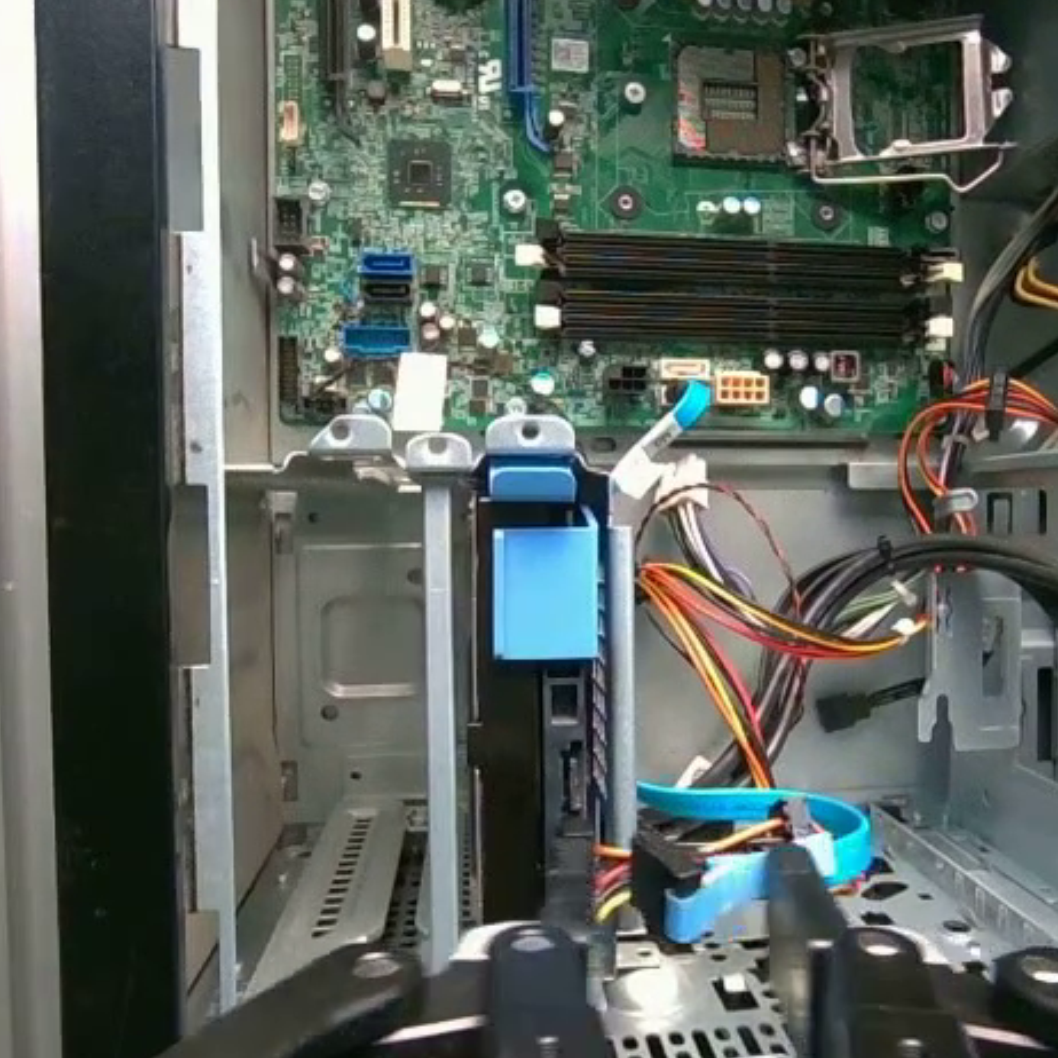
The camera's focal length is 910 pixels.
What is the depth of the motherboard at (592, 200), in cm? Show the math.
Real size ~ 23.9 cm
Edge pixels: (276, 198), (949, 204)
Size in the image = sqrt((949 - 276)**2 + (204 - 198)**2) = 673 px
Depth = focal length * real size / size in the image = 910 * 23.9 / 673 = 32.3 cm
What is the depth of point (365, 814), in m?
0.309
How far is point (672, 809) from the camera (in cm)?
22.9
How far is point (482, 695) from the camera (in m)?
0.180
